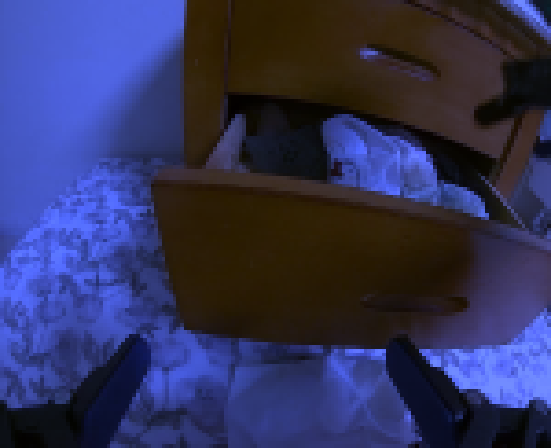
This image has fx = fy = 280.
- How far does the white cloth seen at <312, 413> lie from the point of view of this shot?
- ~0.211 metres
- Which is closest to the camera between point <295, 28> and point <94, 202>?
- Point <295, 28>
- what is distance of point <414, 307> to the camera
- ~0.187 metres
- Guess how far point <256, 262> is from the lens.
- ~0.165 metres
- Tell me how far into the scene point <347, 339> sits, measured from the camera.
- ~0.218 metres
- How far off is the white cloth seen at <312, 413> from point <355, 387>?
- ~0.083 metres
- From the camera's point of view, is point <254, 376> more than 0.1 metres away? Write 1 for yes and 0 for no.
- 1
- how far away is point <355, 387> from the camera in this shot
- ~0.270 metres
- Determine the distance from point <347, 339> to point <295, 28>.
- ~0.304 metres
